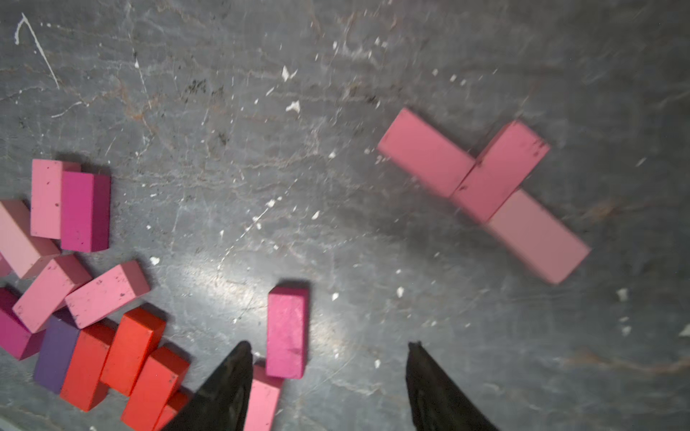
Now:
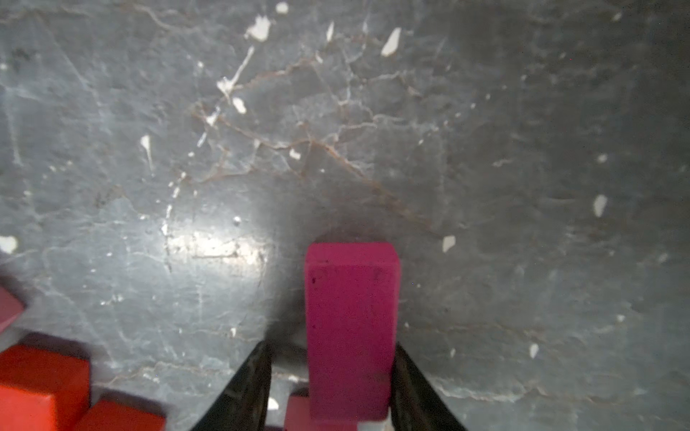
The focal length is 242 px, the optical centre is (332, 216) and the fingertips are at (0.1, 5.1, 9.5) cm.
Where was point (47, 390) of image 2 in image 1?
[151, 328]
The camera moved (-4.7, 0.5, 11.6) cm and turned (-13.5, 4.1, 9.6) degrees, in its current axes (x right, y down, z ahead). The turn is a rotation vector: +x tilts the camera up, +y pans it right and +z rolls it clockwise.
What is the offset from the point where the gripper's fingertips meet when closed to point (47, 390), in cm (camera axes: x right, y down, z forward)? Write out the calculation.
Match in image 1: (151, 328)
Lens distortion: small
Without the rotation = (151, 328) rotated by (13.5, -4.1, -9.6) degrees = (157, 297)
Shift in x = 157 − 47 = 110 px
Pixels from centre = 157 − 332 = -175 px
Depth = (focal length × move right − pixels from centre × move ahead) / shift = (242 × (-4.7) − (-175) × 11.6) / 110 = (-1137.4 − (-2030)) / 110 = 892.6 / 110 = 8.1 cm
Right of the camera ≈ -9.6 cm
Down from the camera ≈ 5.5 cm
Offset = (right, down, depth) − fingertips = (-9.6, 5.5, 8.1) − (0.1, 5.1, 9.5) = (-9.7, 0.4, -1.4) cm
If I closed now, would that point be between the fingertips? no
